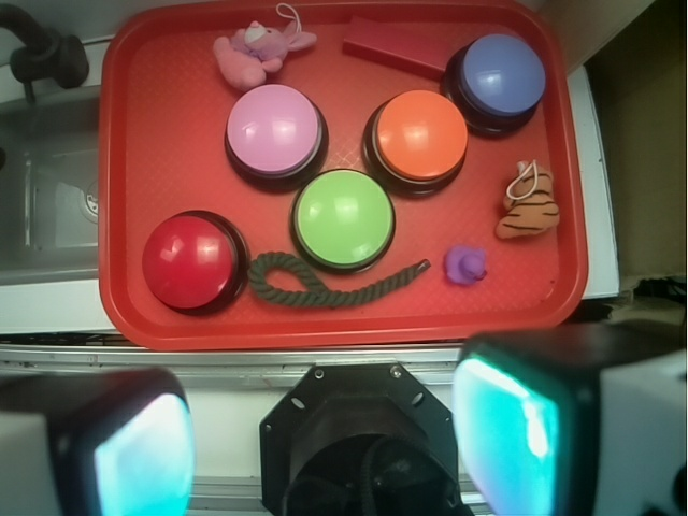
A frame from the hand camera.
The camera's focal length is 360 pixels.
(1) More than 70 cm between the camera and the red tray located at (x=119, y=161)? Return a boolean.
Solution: false
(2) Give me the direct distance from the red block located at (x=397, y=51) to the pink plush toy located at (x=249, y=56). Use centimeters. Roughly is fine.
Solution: 12 cm
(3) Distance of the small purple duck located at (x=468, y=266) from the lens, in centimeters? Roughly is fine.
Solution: 29 cm
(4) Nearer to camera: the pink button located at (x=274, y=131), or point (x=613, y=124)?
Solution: the pink button located at (x=274, y=131)
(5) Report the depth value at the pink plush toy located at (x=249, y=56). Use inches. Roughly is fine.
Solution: 11 in
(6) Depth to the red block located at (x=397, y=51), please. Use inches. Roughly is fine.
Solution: 11 in
